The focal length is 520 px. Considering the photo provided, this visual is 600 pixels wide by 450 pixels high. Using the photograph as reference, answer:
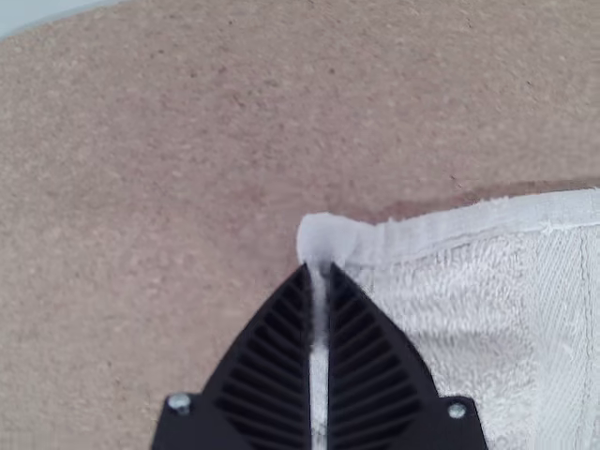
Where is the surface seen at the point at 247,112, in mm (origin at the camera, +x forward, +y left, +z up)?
(122, 18, 30)

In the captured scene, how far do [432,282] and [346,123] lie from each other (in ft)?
0.159

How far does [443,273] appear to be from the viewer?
13.7 cm

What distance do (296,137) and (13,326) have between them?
3.78 inches

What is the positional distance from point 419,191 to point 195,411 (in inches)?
2.92

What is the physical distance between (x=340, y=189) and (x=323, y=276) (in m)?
0.024

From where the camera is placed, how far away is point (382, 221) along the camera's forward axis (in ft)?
0.420

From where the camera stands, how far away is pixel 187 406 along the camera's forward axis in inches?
3.95

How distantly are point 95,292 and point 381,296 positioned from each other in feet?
0.249

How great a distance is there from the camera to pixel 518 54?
127 millimetres

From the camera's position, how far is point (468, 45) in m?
0.126

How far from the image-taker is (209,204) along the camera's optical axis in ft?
0.403

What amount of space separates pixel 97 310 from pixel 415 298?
0.280 ft

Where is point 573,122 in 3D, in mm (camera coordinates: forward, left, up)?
(129, -72, 32)

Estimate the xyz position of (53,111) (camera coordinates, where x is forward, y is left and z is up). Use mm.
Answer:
(118, 73, 33)

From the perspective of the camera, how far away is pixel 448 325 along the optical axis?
138 mm

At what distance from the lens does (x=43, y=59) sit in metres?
0.117

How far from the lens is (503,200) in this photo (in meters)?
0.128
